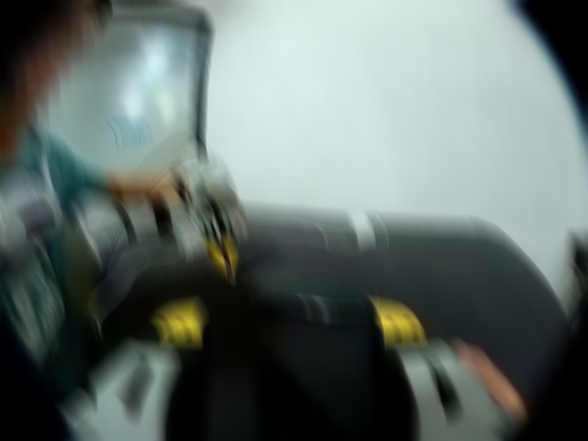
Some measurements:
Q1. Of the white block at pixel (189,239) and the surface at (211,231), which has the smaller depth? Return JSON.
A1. {"result": "surface at (211,231)"}

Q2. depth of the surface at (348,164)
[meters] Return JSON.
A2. {"result_m": 0.595}

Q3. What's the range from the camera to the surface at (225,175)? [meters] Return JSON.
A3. {"result_m": 0.276}

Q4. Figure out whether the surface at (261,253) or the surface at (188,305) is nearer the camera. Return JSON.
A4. {"result": "surface at (188,305)"}

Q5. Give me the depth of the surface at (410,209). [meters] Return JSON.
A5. {"result_m": 0.513}

